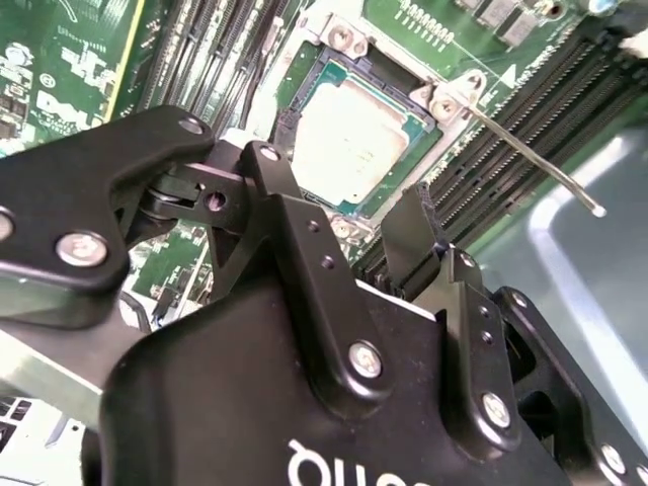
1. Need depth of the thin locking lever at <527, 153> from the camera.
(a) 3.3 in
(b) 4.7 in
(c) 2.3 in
b
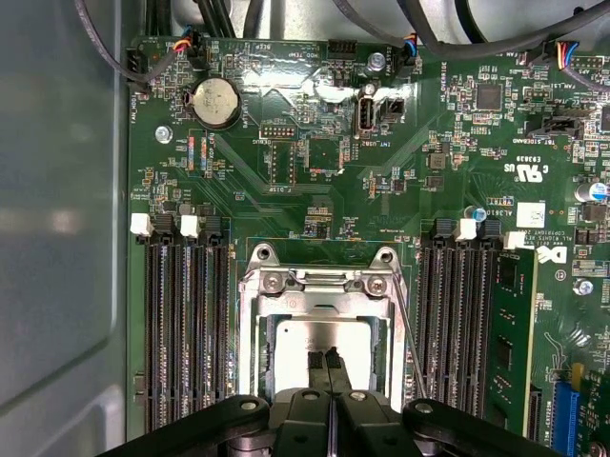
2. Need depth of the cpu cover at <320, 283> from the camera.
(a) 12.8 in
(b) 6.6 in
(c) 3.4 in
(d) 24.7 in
b
